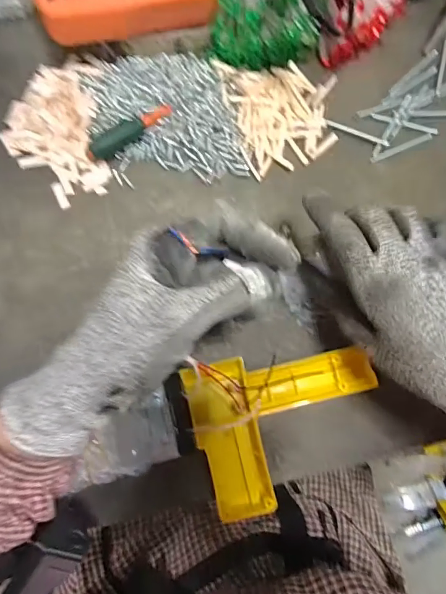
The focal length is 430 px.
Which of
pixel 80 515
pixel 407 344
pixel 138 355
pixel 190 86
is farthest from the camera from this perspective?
pixel 190 86

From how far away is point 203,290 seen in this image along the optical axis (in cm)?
21.3

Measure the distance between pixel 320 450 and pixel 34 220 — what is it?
0.964 ft

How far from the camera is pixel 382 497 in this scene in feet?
3.715

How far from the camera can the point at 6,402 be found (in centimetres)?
21.4

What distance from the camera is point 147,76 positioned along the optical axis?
1.143 ft

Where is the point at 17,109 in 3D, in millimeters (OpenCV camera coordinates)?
(-160, -147, 342)

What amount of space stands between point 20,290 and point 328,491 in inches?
16.73

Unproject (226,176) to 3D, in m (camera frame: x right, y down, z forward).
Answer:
(0.003, -0.101, 0.363)

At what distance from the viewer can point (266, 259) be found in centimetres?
22.9

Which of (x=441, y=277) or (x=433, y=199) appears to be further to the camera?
(x=433, y=199)

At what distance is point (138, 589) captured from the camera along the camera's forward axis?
42.8 cm

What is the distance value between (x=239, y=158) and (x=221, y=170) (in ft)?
0.059

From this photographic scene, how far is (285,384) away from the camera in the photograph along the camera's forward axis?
33.4 cm

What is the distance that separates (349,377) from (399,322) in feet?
0.297

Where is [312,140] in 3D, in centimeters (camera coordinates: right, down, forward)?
(7.8, -13.7, 37.8)

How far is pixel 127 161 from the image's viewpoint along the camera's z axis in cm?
35.2

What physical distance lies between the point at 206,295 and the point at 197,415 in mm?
162

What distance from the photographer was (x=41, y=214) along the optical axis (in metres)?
0.340

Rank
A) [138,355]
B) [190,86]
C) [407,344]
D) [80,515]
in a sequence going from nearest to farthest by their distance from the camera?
[138,355], [407,344], [80,515], [190,86]
